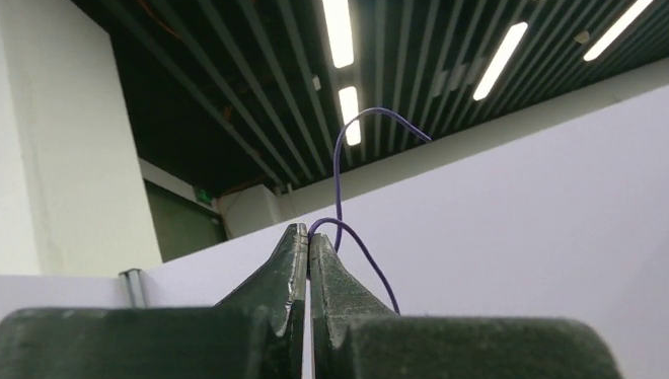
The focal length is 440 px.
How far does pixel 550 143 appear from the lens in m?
0.725

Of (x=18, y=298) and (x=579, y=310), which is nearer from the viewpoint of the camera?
(x=18, y=298)

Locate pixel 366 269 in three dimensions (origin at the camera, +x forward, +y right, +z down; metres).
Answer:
(0.715, 0.050, 0.128)

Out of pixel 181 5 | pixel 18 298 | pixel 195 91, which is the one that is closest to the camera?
pixel 18 298

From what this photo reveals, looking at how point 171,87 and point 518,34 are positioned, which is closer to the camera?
point 171,87

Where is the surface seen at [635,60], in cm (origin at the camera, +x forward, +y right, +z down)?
(387.9, 259.8, -112.1)

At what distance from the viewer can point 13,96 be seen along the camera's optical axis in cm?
96.6

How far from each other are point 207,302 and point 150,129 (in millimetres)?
2143

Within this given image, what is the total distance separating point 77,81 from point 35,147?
376 mm

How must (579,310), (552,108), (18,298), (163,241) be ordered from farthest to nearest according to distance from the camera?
1. (552,108)
2. (163,241)
3. (579,310)
4. (18,298)

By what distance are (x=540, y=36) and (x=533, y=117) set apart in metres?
1.228

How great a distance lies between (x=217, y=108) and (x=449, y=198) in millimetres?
2083

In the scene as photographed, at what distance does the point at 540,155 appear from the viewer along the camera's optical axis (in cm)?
72.3

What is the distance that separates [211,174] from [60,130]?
7.805 ft

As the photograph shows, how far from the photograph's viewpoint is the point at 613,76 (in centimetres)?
409.4

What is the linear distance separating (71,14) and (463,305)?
4.878ft

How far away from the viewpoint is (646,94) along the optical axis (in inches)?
28.53

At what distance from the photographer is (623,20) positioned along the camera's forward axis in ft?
9.955

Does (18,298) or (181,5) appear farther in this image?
(181,5)

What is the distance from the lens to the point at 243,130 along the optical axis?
289.4cm

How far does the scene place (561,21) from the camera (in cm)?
285.6

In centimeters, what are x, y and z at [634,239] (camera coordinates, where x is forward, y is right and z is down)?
(68.9, 45.7, 7.7)

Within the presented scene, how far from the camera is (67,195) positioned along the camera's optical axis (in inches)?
40.66
